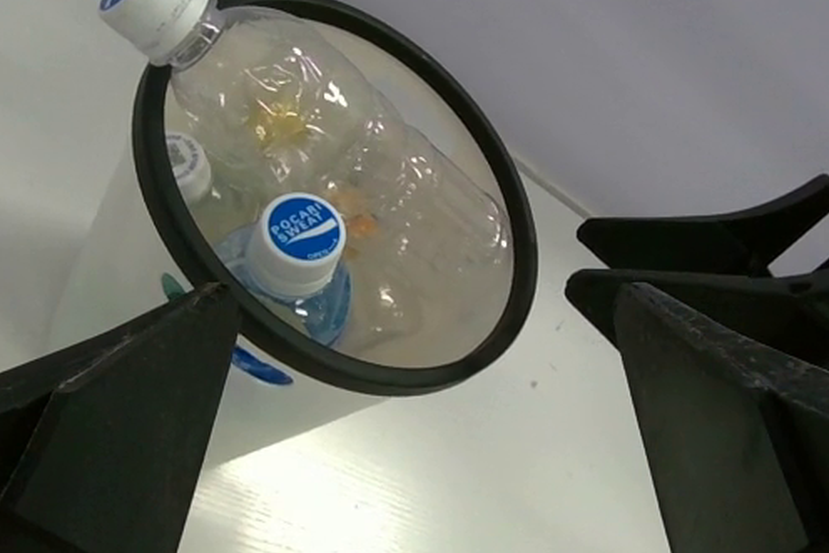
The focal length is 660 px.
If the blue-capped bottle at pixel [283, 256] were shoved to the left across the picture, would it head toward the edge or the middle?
the edge

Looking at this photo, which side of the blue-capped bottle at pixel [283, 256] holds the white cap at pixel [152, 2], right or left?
left

